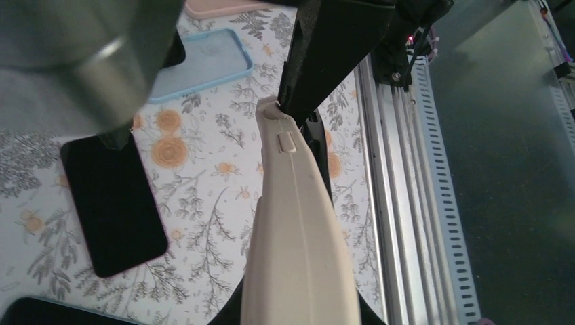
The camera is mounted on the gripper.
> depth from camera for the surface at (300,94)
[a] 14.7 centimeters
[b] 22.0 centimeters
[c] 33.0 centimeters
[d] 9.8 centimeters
[d] 9.8 centimeters
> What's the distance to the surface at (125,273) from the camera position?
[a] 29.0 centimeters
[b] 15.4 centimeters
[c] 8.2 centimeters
[a] 29.0 centimeters
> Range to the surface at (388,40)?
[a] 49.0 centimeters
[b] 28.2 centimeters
[a] 49.0 centimeters
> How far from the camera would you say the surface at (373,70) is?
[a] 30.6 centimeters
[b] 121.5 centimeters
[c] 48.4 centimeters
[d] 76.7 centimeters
[c] 48.4 centimeters
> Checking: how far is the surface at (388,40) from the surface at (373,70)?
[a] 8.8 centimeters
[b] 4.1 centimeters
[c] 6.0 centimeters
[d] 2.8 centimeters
[c] 6.0 centimeters
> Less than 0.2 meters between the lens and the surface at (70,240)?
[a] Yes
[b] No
[b] No
